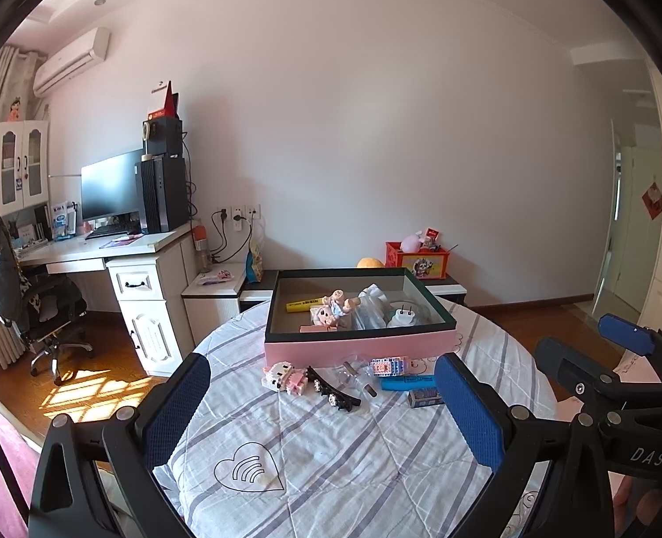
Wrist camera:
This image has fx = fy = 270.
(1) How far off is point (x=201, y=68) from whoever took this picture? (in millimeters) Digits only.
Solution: 1137
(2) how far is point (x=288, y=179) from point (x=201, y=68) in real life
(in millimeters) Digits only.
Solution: 916
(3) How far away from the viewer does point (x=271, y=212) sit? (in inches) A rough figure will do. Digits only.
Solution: 58
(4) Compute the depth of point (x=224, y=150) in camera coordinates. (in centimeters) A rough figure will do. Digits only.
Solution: 133
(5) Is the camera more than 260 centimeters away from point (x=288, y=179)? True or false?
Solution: false
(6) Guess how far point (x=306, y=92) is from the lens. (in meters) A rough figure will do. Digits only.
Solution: 1.27
